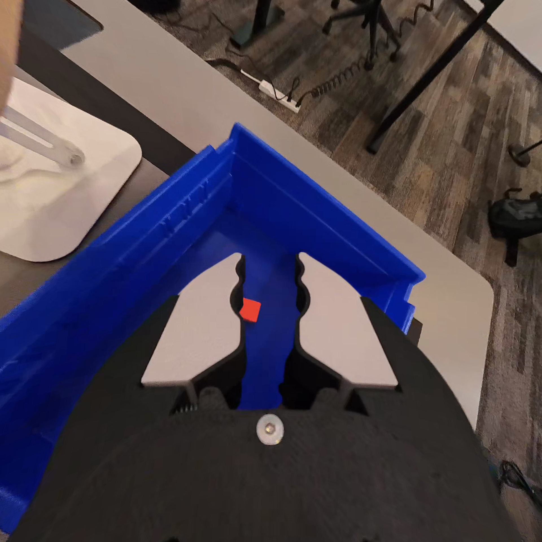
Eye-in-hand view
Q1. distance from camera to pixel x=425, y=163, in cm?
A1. 164.5

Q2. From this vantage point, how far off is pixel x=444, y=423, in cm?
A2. 5.4

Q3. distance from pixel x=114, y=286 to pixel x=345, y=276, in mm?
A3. 224

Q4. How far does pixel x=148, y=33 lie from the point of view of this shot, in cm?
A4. 31.3

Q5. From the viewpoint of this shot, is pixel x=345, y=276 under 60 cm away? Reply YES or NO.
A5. YES.

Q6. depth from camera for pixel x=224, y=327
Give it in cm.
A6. 7.9

